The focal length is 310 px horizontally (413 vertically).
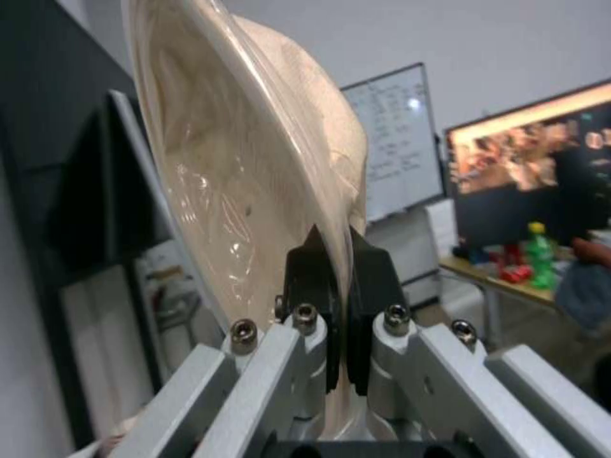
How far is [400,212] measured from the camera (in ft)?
8.864

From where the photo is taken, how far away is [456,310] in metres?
1.771

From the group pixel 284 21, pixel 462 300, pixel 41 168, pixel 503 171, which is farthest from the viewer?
pixel 284 21

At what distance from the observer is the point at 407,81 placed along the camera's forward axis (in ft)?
8.660

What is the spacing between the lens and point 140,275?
1.319 m

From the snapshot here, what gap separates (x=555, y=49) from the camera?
2.821m

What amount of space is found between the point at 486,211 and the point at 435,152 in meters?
1.690

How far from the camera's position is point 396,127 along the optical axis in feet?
8.679

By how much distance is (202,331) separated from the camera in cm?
196.7

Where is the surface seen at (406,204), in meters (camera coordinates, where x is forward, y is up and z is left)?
(2.700, 0.172, -0.880)

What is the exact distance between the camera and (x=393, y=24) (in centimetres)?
263.8

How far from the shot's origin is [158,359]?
1.323m

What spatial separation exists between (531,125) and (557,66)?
248.4 cm

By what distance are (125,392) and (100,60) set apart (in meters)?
0.861

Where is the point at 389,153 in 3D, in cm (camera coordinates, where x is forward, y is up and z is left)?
(264.7, 49.8, -71.5)

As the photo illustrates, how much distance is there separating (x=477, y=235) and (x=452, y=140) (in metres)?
0.294

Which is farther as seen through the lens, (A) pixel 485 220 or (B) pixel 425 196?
(B) pixel 425 196

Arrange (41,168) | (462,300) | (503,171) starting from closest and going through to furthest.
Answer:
(41,168) → (503,171) → (462,300)

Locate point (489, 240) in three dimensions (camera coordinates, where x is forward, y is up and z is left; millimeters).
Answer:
(1163, -29, -696)

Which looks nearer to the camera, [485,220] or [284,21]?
[485,220]

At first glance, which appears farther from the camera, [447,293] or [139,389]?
[447,293]

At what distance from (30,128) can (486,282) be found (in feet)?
4.793

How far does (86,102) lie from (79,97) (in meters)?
0.030
